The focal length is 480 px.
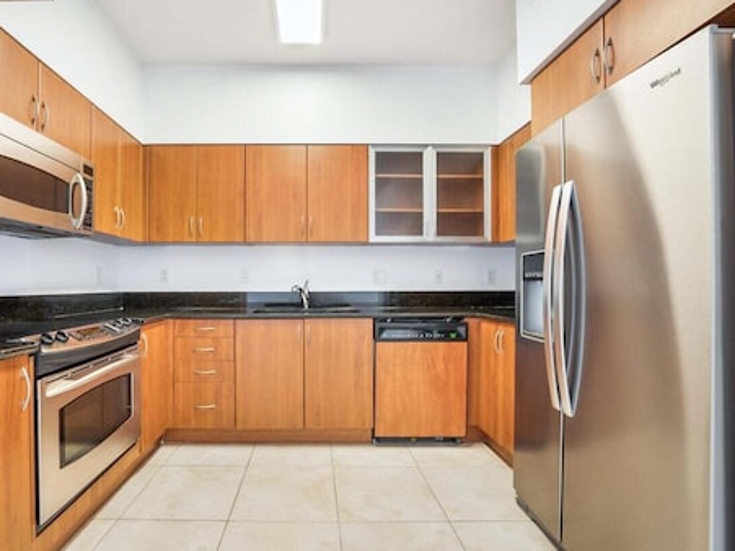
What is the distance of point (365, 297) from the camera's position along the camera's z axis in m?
3.82

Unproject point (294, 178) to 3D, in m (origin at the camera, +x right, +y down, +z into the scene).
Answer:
(-0.54, -0.70, 3.50)

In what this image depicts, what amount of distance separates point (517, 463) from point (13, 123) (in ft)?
8.54

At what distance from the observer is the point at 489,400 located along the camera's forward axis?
10.3 feet

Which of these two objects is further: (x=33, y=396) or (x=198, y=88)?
(x=198, y=88)

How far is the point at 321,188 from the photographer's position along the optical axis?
352 cm

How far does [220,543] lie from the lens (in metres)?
1.90

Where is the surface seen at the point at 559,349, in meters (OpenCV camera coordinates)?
(0.65, 0.26, 1.75)

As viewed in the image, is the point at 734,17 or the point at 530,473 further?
the point at 530,473

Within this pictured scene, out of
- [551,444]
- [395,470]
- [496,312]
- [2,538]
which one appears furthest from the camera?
[496,312]

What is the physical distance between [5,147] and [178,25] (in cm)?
168

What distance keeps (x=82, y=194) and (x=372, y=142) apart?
205 centimetres

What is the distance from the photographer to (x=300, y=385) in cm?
318

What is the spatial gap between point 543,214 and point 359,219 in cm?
167

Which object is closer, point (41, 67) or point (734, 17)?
point (734, 17)

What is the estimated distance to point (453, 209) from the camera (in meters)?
3.68

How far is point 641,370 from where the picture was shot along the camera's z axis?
1.48 meters

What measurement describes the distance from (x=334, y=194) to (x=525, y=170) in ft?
5.20

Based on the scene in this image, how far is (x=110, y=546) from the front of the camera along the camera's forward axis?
1825mm

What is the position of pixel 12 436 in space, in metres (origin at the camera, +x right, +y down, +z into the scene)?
(-1.19, 0.54, 1.47)

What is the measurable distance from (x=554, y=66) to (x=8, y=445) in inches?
103

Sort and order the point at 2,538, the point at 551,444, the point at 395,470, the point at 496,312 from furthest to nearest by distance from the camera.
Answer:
the point at 496,312
the point at 395,470
the point at 551,444
the point at 2,538

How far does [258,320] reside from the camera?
10.4 ft
